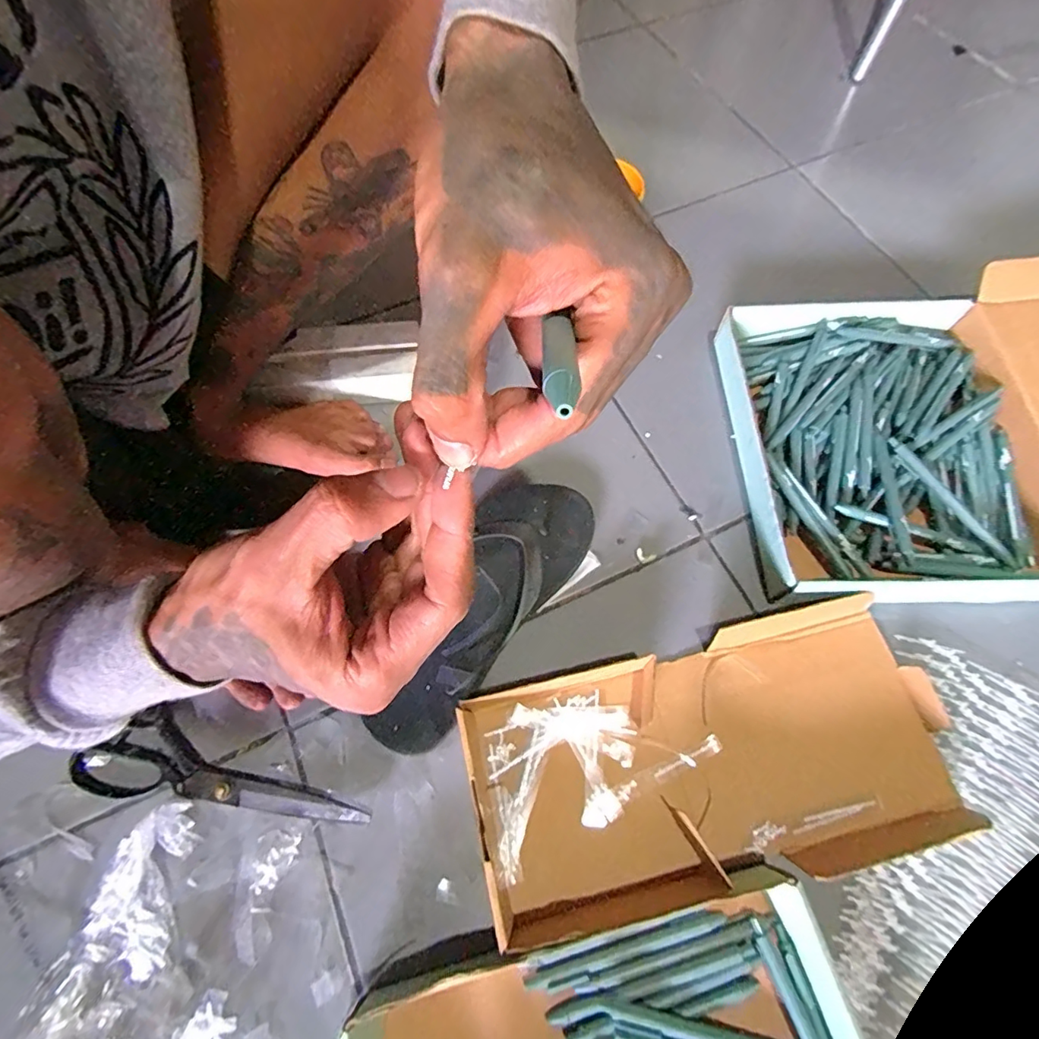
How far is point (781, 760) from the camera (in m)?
0.38
